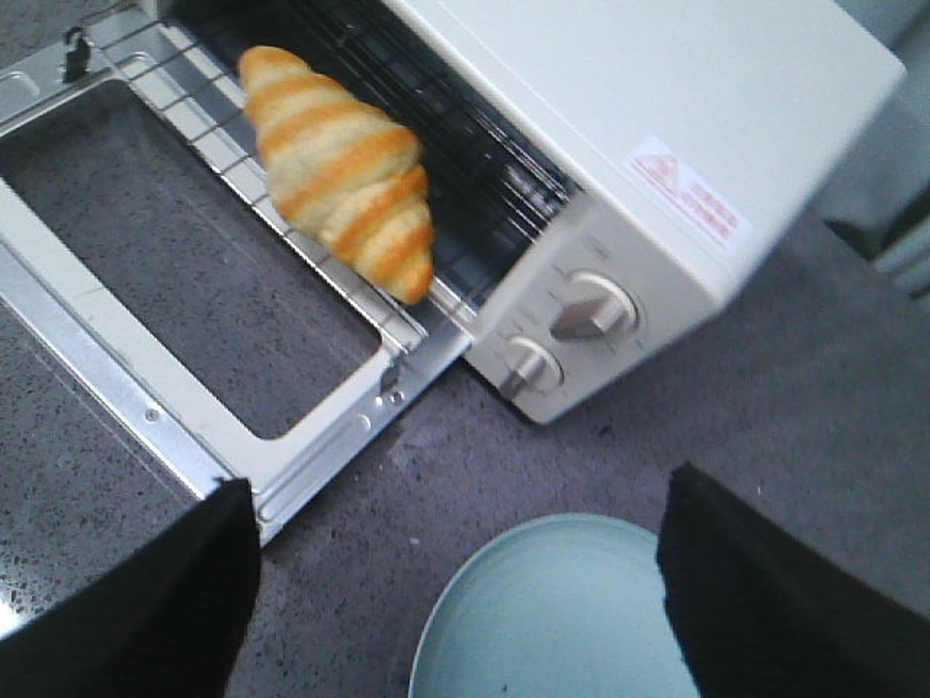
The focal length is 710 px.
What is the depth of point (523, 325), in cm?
35.3
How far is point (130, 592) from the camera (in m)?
0.079
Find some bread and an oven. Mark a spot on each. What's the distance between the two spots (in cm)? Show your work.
Bread: pixel (346, 175), depth ≈ 33.1 cm
Oven: pixel (625, 153), depth ≈ 27.3 cm
Gap in the image plane ≈ 11.7 cm
Depth gap = 33.1 − 27.3 = 5.8 cm
Total distance = √(gap in the image plane² + depth gap²) = √(11.7² + 5.8²) = 13.1 cm
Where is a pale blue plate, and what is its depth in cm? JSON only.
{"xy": [554, 611], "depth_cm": 39.3}
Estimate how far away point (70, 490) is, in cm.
35.0
